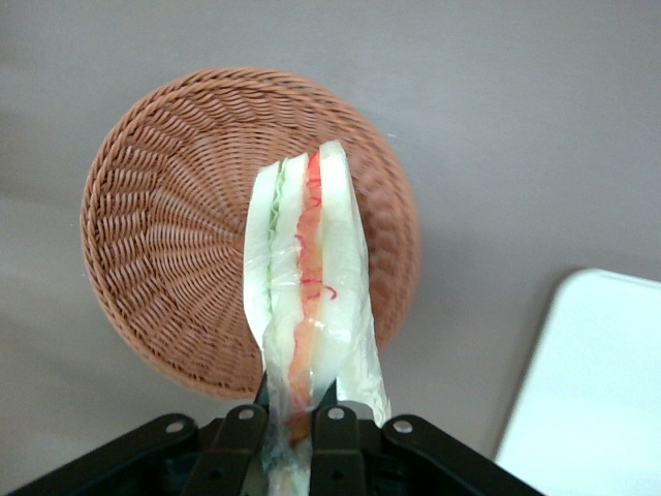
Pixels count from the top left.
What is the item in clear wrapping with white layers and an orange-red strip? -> A wrapped sandwich.
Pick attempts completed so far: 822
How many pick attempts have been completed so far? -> 822 pick attempts have been completed so far.
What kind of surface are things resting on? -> A plain, smooth grey surface.
The empty basket @ column 177, row 228 to the sandwich @ column 308, row 271, how far? -> approx. 271 mm
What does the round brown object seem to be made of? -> It seems to be made of woven wicker or a similar woven material.
depth of the sandwich @ column 308, row 271 -> approx. 153 mm
